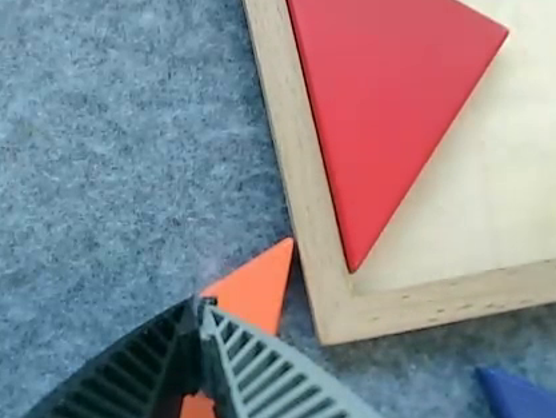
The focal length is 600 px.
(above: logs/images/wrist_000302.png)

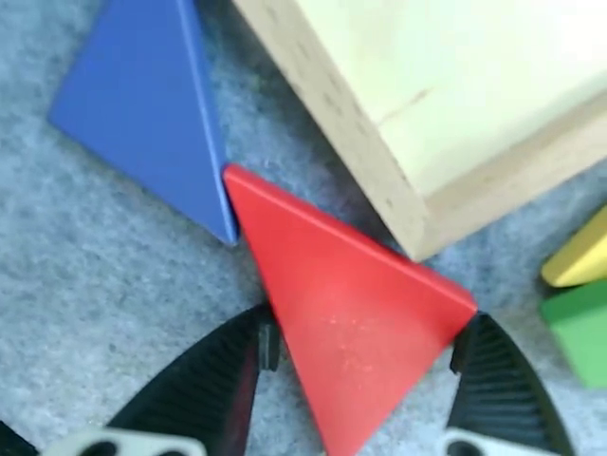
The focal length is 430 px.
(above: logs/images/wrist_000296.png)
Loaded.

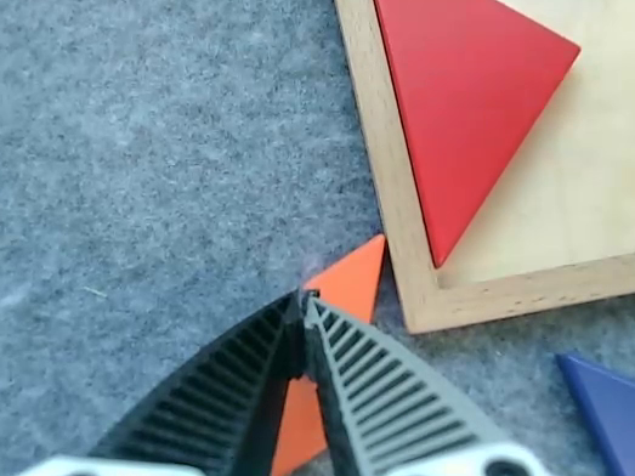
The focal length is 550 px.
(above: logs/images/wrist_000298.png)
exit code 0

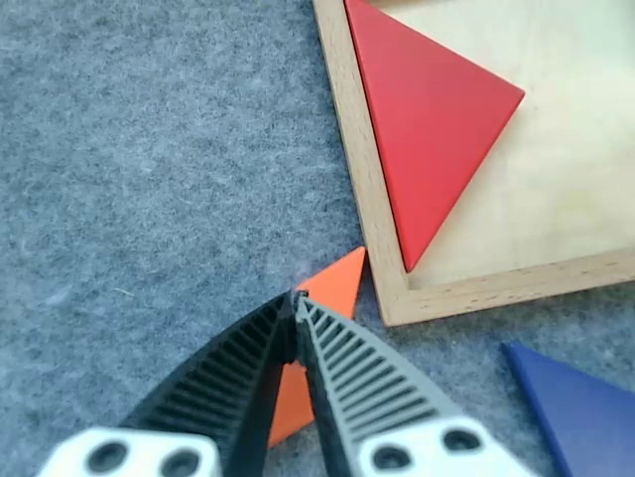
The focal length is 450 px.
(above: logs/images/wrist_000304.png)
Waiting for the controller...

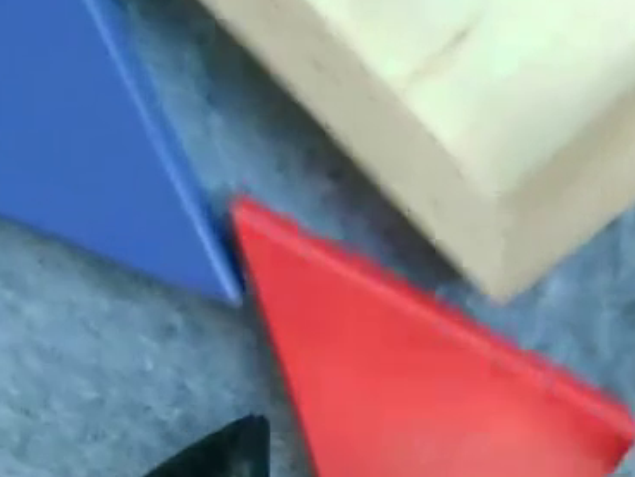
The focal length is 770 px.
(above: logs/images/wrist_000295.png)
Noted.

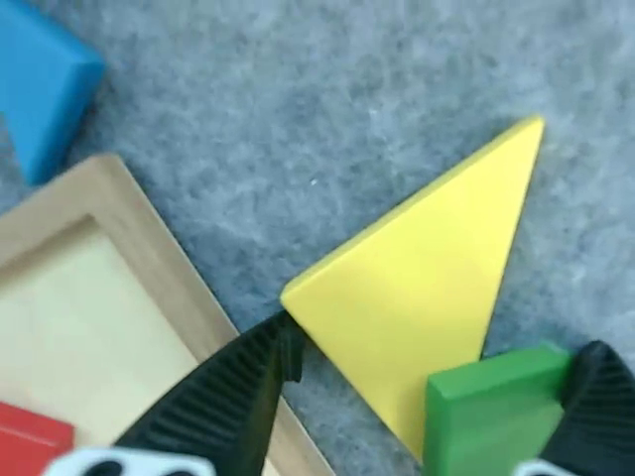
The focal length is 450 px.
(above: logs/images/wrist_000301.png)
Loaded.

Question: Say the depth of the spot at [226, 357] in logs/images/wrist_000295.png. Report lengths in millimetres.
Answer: 116 mm

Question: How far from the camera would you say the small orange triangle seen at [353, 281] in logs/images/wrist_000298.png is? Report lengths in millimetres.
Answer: 135 mm

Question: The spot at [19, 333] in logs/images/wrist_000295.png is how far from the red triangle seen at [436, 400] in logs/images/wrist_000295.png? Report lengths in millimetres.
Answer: 62 mm

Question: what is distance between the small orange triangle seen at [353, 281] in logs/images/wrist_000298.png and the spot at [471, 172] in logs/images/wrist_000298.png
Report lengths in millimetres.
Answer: 40 mm

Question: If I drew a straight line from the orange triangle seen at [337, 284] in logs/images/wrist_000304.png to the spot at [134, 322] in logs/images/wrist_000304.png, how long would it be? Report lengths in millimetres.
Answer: 66 mm

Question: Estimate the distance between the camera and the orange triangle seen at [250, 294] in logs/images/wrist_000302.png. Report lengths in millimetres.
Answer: 133 mm

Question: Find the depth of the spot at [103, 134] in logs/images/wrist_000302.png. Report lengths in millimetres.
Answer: 149 mm

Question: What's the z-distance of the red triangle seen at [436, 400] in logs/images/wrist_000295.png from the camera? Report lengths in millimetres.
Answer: 108 mm

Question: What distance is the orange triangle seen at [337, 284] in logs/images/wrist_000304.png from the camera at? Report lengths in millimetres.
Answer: 134 mm

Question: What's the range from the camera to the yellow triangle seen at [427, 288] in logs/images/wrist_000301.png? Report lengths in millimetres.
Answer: 100 mm

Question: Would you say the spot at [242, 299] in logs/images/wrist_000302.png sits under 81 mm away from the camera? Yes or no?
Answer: No

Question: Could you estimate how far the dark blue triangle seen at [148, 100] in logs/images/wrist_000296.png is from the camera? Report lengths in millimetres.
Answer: 82 mm

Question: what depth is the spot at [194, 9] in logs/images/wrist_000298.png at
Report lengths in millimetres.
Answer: 159 mm

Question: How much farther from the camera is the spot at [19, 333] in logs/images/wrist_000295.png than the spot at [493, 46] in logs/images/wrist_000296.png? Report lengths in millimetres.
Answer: 33 mm

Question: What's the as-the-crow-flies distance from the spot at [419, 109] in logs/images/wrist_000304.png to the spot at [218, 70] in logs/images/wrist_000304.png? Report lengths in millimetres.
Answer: 72 mm

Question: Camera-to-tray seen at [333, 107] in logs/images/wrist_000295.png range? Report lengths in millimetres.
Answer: 100 mm

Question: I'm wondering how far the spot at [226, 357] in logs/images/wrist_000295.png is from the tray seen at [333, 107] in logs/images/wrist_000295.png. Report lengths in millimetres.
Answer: 41 mm

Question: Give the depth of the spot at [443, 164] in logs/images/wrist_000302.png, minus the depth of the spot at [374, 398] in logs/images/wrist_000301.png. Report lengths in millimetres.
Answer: 36 mm

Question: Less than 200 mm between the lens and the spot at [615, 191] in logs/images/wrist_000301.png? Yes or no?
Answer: Yes

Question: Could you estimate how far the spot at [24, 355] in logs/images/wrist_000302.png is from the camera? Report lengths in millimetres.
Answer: 137 mm

